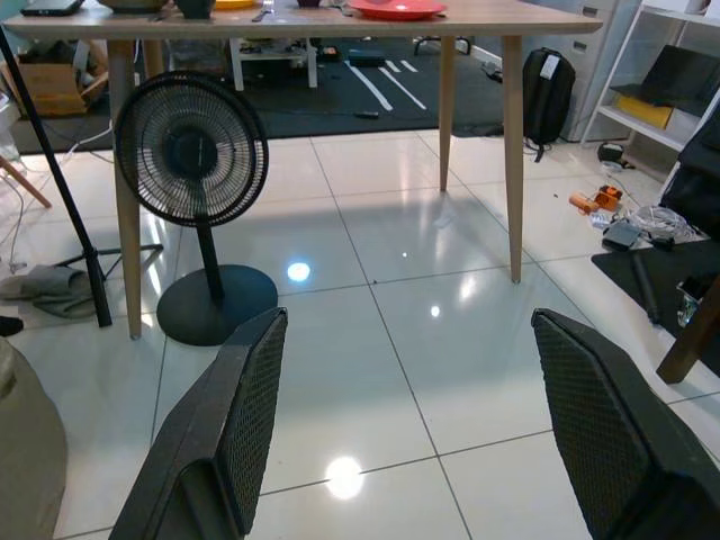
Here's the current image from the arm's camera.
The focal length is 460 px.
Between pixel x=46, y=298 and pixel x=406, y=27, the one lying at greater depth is pixel x=46, y=298.
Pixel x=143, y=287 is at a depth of 124.8 centimetres.
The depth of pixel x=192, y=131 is 91.6 centimetres.
